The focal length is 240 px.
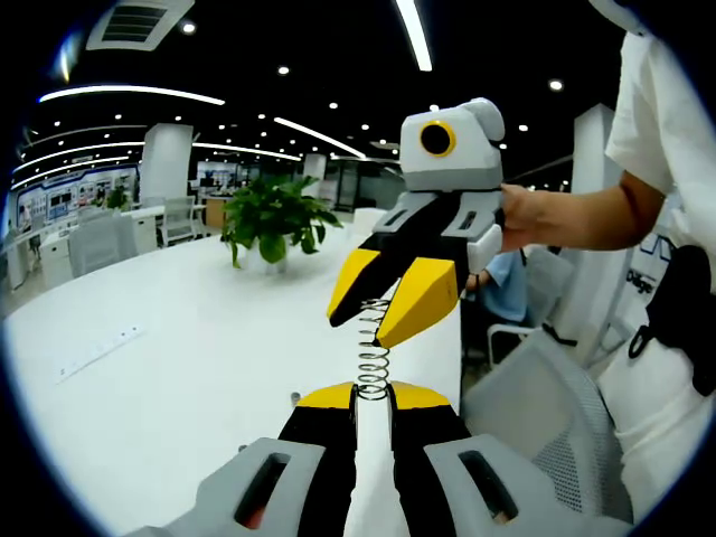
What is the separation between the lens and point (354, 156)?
17.904ft

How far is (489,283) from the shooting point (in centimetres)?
95.5

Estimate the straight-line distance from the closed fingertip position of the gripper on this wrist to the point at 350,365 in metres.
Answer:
0.280

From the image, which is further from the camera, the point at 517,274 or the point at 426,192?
the point at 517,274

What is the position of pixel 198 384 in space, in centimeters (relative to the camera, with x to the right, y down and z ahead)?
(-25.3, 16.8, 25.9)

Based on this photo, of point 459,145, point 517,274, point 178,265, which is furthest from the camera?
point 517,274

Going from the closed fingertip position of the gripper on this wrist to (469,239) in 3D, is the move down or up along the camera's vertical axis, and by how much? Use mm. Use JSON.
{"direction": "up", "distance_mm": 76}

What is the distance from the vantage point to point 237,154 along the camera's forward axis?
5.139m

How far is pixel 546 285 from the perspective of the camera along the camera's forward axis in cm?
95.6

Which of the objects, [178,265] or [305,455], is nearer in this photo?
[305,455]

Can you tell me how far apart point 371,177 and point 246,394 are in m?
5.648

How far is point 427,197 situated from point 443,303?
9.8cm

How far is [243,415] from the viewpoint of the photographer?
237 millimetres

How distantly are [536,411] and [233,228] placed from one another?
80.8 cm

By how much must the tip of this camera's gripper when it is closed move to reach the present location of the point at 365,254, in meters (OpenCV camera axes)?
(-0.005, -0.069, 0.021)

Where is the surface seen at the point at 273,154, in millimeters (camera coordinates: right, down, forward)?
(-2504, -3157, 5417)

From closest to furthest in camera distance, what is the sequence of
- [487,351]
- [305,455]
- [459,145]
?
[305,455] → [459,145] → [487,351]

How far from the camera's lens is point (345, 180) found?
5408 millimetres

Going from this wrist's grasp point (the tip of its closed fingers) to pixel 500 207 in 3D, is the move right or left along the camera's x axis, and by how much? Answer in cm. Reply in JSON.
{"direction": "right", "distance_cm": 8.7}

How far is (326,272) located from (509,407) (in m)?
0.663

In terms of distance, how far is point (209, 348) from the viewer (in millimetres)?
339

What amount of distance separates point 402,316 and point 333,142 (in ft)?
19.861

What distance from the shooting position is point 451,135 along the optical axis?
13.8 centimetres

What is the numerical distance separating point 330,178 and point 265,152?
2.028 metres

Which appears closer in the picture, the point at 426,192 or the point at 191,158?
the point at 426,192

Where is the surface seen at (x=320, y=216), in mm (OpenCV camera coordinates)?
(-131, -158, 642)

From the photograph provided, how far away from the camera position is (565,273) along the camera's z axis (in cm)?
84.7
